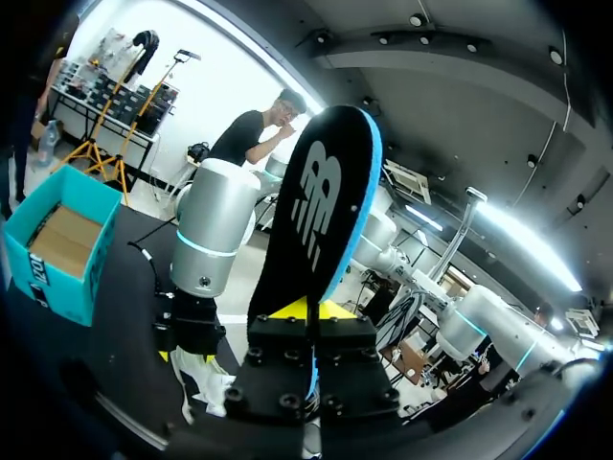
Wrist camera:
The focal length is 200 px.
<question>For this image, is the surface at (425, 89) less than 3 ft away from the camera? True or false?</question>
<answer>false</answer>
<question>For this image, is the surface at (456, 201) less than 35 ft away from the camera? True or false?</question>
<answer>true</answer>
<question>For this image, is the surface at (426, 238) less than 7.8 ft away from the camera? True or false?</question>
<answer>false</answer>
<question>For this image, is the surface at (166, 202) less than 4 ft away from the camera? True or false?</question>
<answer>false</answer>
<question>For this image, is the surface at (197, 351) less than 0.53 ft away from the camera? True or false?</question>
<answer>false</answer>
